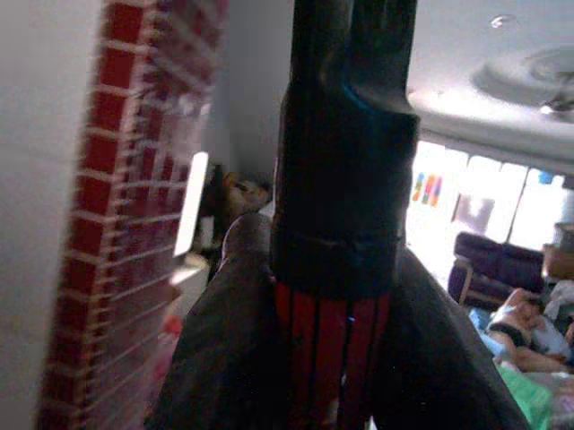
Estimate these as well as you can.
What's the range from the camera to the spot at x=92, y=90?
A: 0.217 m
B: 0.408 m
B: 0.408 m
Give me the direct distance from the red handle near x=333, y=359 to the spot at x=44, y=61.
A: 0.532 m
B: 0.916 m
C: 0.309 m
A: 0.532 m
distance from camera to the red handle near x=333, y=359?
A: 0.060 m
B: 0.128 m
A: 0.060 m
